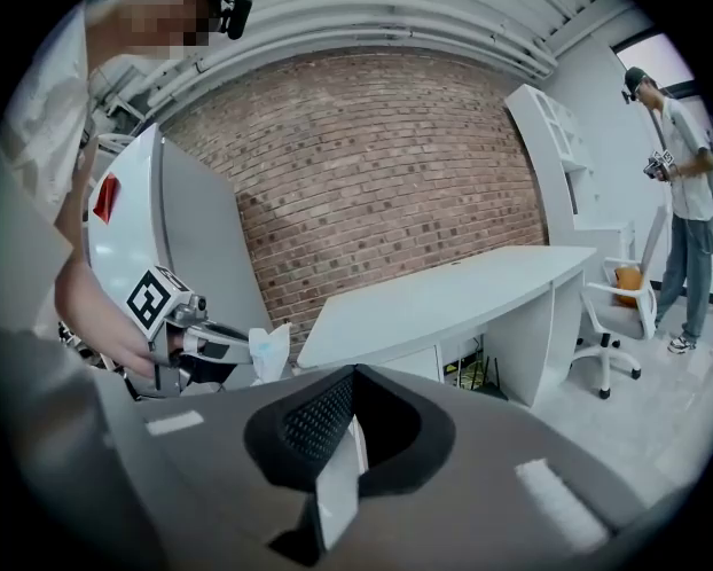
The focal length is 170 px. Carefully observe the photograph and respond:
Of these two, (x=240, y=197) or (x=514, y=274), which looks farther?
(x=240, y=197)

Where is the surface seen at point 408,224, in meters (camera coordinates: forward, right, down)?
(0.901, 0.288, -0.340)

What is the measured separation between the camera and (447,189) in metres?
0.877

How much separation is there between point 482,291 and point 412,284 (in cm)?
32.2

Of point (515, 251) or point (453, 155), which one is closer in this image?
point (515, 251)

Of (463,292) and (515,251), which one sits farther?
(515,251)

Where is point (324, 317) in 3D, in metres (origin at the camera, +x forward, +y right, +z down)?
(0.647, -0.120, 0.120)

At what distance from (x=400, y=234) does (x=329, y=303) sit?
52.9 cm

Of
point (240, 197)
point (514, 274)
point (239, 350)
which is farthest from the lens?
point (240, 197)

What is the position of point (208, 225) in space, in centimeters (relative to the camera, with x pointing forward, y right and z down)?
(52.1, -56.5, -22.7)

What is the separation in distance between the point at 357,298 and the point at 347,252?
0.276m

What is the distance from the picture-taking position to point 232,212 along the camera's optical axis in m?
0.711

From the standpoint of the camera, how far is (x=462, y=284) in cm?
55.7

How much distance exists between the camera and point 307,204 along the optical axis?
85.5 centimetres

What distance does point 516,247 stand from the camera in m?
0.821

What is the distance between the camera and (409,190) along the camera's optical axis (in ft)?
2.851

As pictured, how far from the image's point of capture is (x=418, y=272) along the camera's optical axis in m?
0.941

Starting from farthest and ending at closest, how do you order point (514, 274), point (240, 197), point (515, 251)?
point (240, 197) → point (515, 251) → point (514, 274)

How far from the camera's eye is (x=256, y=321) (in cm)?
73.4

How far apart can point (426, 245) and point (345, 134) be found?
2.604 feet

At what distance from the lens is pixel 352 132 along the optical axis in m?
0.791

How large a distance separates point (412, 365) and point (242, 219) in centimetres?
107.3

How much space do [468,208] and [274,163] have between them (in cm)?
117.4
